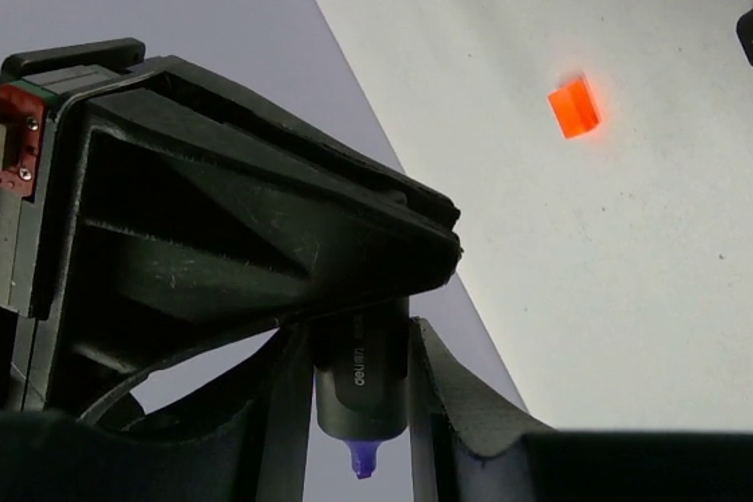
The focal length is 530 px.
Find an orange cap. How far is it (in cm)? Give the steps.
Position in the image: (570, 101)
Edge pixels: (565, 86), (585, 133)
Apparent size = √((585 - 565)² + (133 - 86)²) = 51 px
Actual size ≈ 3.1 cm
Distance = focal length · actual size / apparent size = 530 · 3.1 / 51 = 32.2 cm
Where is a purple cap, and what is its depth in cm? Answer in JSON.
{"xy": [365, 450], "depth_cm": 15.0}
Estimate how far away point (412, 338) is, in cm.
12.6
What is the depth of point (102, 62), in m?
0.119
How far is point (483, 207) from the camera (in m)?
0.529
